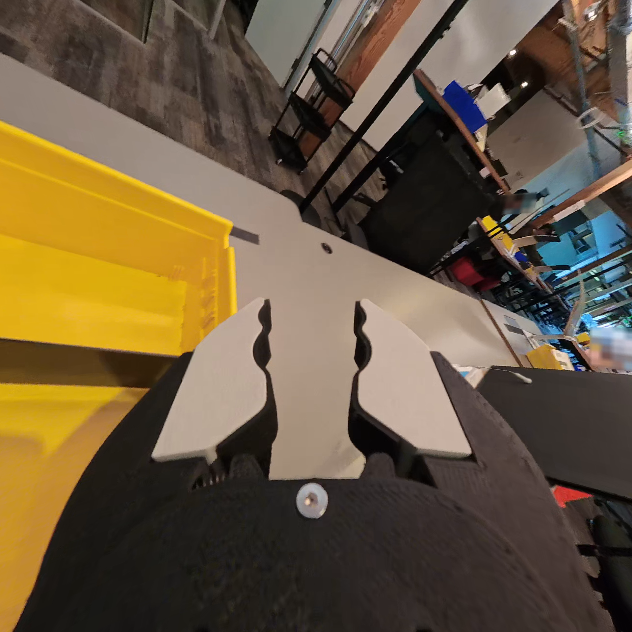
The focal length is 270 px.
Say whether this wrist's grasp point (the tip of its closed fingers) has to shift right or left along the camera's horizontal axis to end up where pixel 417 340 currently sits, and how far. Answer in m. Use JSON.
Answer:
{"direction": "right", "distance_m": 0.039}

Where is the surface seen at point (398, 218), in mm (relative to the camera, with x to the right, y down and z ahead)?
(345, -407, 1110)

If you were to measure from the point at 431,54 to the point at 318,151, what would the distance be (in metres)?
2.664

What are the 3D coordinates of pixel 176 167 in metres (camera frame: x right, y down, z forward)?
(-0.218, -0.232, 0.414)

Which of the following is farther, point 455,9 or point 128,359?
point 455,9

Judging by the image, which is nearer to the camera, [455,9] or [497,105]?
[455,9]

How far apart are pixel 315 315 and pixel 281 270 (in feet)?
0.321

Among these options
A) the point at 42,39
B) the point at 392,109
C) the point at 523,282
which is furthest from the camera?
the point at 523,282

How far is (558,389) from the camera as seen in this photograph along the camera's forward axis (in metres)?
0.469

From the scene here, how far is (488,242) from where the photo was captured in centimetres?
358.3

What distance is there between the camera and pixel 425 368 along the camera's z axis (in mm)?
86

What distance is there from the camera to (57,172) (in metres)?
0.206

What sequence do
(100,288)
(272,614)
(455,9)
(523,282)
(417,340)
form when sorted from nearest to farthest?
(272,614), (417,340), (100,288), (455,9), (523,282)

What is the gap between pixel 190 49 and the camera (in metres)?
2.314

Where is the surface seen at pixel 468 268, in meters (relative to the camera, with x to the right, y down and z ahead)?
(2.294, -0.710, 3.987)

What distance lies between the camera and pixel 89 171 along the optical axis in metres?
0.209

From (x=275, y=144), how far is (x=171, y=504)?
2776 mm

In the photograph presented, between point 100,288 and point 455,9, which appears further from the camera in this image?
point 455,9

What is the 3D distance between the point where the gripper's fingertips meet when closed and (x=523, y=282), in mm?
6183

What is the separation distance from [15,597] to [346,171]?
12.684ft

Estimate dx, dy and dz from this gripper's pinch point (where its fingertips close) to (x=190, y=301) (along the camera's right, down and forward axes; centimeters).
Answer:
(-14.0, -0.9, 15.1)

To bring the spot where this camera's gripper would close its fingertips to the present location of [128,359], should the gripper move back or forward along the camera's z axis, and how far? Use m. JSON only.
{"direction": "forward", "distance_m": 0.047}

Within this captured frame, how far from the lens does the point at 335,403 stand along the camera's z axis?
38.4cm

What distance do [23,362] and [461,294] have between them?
1.402m

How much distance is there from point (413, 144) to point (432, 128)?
0.166m

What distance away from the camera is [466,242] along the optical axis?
12.760ft

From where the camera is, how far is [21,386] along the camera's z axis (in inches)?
7.63
